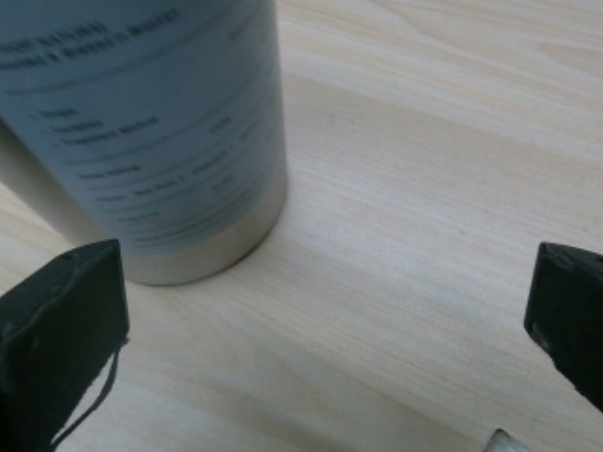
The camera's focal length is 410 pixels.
**Question:** please estimate depth for the surface at (x=281, y=313)
**Answer:** Around 138 mm.

**Question:** Need the farther of the surface at (x=251, y=432) and the can located at (x=144, y=132) from the camera.
**Answer:** The surface at (x=251, y=432) lies farther out.

**Question:** Give me the range from the camera to the surface at (x=221, y=53).
**Answer:** Its depth is about 80 mm.

